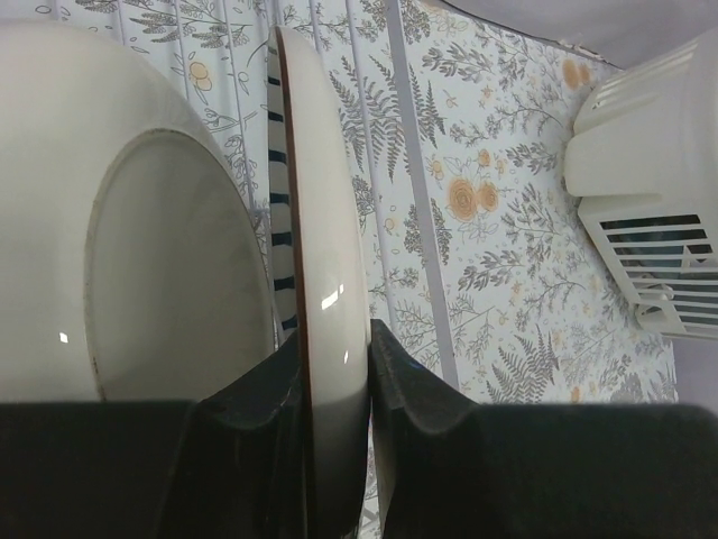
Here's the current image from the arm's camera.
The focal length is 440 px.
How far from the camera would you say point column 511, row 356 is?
The depth is 0.445 m.
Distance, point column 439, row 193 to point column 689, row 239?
Roughly 0.288 m in a straight line.
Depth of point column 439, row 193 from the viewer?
Roughly 0.391 m from the viewpoint.
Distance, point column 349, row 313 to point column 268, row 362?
Roughly 0.024 m in a straight line.
